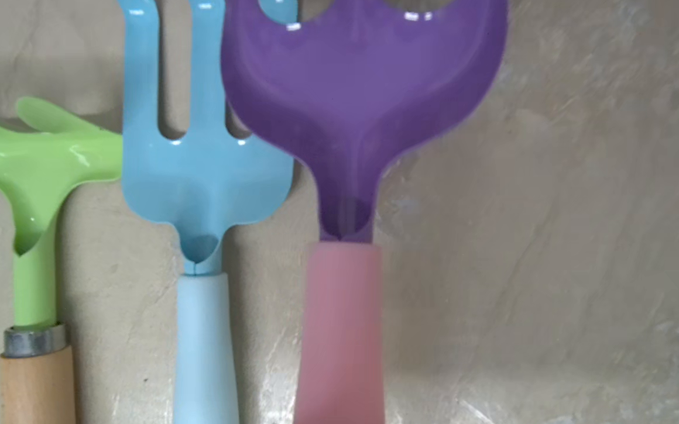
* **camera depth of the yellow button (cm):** can't see any yellow button
* **estimated depth of pixel [607, 271] (cm):** 13.9
